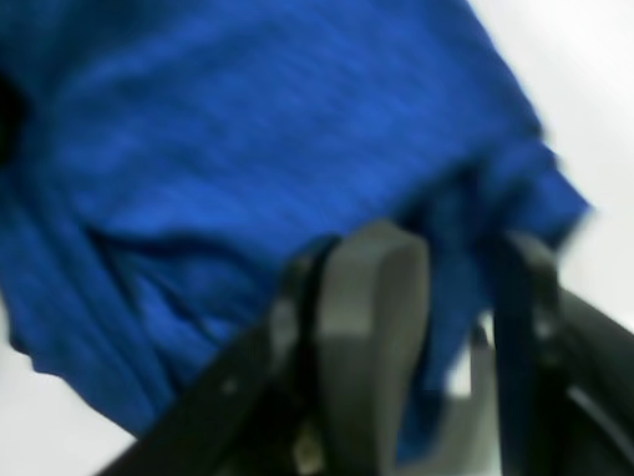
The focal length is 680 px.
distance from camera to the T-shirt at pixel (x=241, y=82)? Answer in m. 0.199 m.
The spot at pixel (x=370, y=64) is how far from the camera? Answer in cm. 18.1 cm.
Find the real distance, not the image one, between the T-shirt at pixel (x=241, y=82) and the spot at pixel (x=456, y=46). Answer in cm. 6.0 cm.
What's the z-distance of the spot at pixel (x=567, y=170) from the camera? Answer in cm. 19.3 cm.
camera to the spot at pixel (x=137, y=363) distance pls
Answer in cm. 20.9 cm.
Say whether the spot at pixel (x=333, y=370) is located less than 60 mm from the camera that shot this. No.
